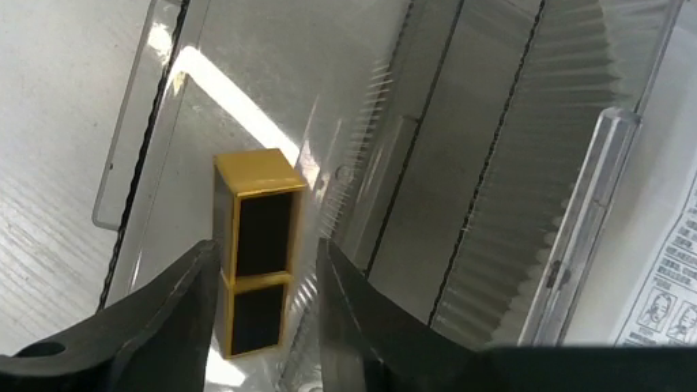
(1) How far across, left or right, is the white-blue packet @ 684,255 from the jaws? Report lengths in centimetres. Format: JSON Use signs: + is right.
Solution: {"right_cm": 11.5}
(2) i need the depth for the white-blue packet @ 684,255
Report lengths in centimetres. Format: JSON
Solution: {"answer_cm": 14.5}
